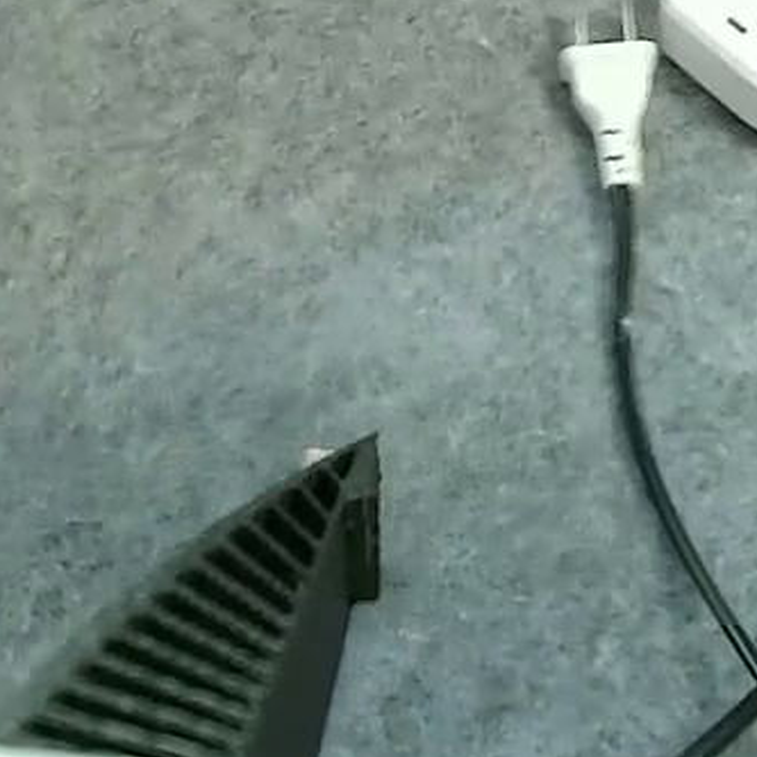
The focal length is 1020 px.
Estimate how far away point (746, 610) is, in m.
0.23
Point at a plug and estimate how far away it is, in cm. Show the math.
Pixel: (608, 76)
Edge pixels: (578, 112), (650, 85)
Span in the image = sqrt((650 - 578)^2 + (112 - 85)^2) = 77 px
Actual span: about 1.9 cm
Depth = focal length * actual span / span in the image = 1020 * 1.9 / 77 = 25.2 cm
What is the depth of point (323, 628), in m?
0.11
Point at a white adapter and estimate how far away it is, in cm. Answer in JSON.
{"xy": [751, 32], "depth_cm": 25.1}
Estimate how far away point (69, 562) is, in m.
0.25
